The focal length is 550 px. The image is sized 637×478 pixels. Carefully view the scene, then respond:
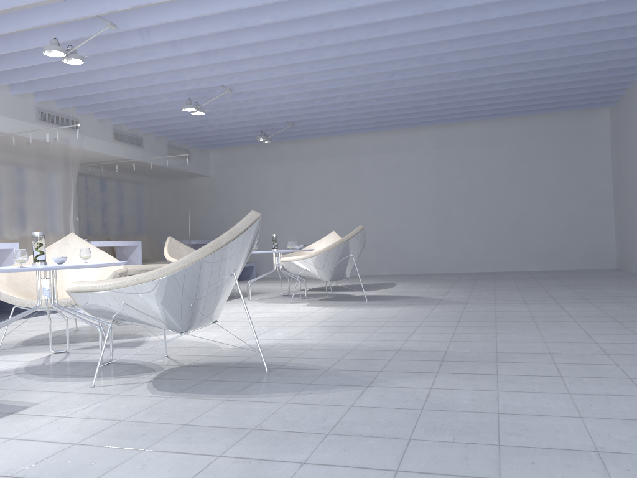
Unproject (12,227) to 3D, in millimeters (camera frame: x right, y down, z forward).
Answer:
(-3395, -128, 6125)

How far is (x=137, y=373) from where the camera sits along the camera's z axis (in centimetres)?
266

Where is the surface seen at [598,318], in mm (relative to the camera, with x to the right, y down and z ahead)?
(1881, 538, 3711)

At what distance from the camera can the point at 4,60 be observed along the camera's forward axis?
546 centimetres

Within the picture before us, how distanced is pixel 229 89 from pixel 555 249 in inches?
227

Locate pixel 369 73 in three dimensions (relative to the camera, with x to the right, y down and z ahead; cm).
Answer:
(56, -184, 614)

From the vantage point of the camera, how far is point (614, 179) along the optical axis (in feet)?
27.7

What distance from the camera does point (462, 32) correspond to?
514 centimetres

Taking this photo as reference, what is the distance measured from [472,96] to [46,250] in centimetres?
569

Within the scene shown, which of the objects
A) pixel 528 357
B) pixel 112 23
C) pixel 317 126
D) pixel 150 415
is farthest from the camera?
pixel 317 126

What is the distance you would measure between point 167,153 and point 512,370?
7.96 meters

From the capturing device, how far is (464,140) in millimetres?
9305

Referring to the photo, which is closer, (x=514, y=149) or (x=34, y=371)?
(x=34, y=371)

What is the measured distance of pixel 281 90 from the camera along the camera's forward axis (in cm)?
682

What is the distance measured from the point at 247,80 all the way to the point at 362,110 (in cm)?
226

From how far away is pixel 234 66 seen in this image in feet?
19.2

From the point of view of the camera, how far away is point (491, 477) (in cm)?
134

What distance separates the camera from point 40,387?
97.2 inches

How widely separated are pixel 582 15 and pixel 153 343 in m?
4.46

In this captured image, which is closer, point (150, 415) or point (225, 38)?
point (150, 415)

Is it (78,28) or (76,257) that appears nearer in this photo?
(76,257)

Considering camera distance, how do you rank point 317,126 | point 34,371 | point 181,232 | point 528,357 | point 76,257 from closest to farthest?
1. point 528,357
2. point 34,371
3. point 76,257
4. point 181,232
5. point 317,126

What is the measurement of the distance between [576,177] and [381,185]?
3158mm
